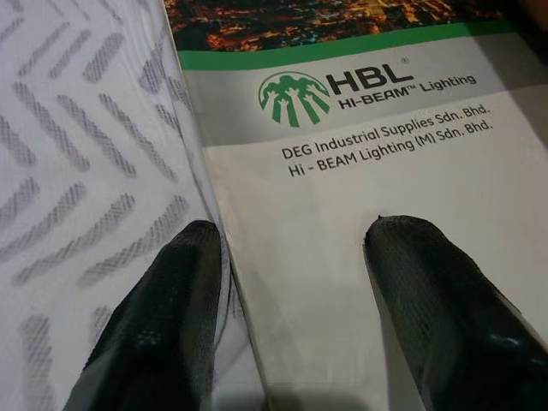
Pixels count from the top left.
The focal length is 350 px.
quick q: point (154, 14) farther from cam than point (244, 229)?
yes
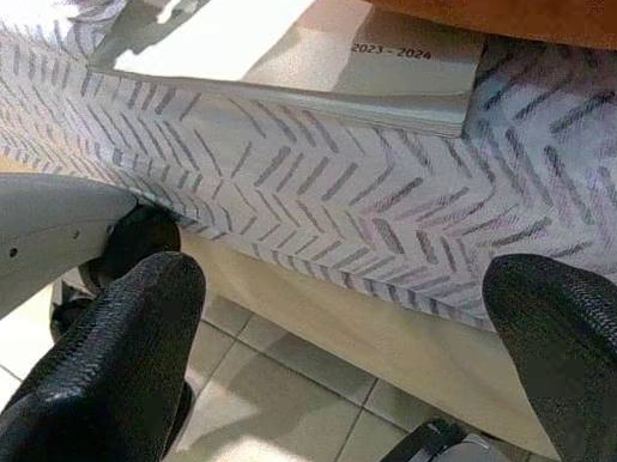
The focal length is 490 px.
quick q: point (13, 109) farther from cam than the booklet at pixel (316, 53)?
yes
